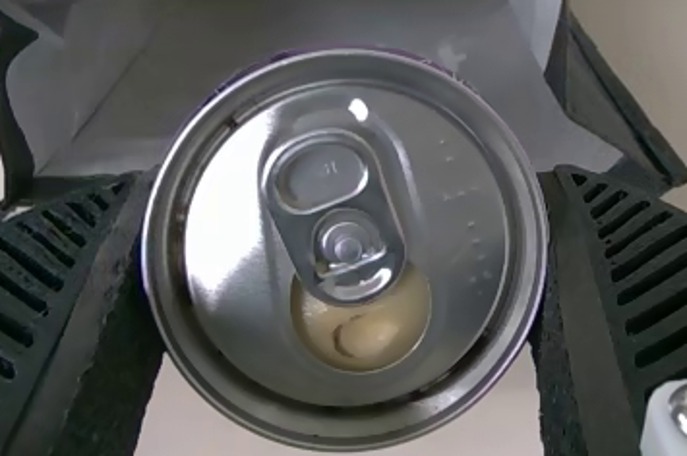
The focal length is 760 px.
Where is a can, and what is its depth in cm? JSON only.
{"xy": [347, 227], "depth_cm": 9.8}
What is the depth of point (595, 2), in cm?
56.6
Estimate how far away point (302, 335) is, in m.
0.101
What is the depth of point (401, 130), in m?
0.103
